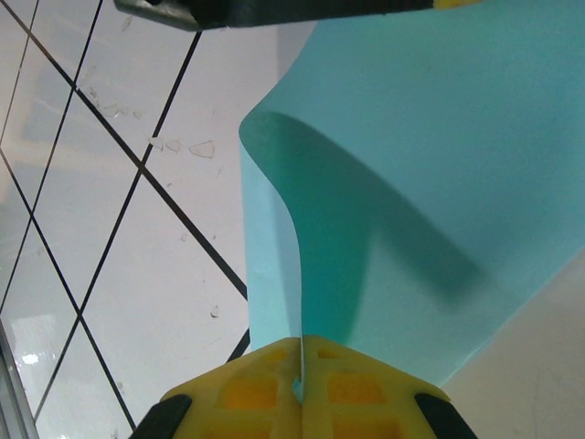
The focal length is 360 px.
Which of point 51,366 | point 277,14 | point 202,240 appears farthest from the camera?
point 51,366

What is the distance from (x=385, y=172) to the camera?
0.101 m

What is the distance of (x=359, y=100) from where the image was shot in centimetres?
10.8

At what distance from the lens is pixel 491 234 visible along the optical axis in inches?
3.39

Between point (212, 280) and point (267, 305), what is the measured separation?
1.19 inches

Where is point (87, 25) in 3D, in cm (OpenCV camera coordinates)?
(-12.5, -12.1, 21.8)

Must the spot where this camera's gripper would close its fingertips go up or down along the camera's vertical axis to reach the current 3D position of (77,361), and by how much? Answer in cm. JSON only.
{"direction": "down", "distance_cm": 4.6}

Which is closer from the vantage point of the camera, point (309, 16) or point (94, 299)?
point (309, 16)

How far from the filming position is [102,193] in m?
0.199

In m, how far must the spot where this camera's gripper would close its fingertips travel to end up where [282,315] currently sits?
0.027

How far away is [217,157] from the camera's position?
145mm

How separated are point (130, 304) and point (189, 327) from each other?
0.153 feet

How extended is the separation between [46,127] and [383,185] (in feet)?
0.833

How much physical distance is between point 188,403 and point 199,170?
10.6 centimetres

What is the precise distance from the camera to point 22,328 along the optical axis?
26.2 centimetres

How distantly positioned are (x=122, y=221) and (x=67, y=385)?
0.114 meters

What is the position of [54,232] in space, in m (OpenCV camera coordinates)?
(-0.156, 0.006, 0.235)

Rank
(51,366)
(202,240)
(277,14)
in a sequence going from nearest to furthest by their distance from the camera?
(277,14)
(202,240)
(51,366)

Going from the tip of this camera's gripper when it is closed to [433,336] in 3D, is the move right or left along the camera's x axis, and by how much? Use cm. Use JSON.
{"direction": "right", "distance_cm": 3.4}

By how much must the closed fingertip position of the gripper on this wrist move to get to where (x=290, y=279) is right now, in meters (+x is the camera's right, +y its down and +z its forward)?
(-0.003, -0.016, 0.025)

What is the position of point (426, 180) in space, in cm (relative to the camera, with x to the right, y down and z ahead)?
(3.5, -1.1, 9.5)

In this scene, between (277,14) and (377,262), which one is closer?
(277,14)

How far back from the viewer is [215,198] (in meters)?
0.144

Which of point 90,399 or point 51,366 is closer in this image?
point 90,399

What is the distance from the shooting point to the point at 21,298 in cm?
26.6

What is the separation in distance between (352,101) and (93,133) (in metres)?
0.166

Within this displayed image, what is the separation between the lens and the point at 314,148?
0.383 ft
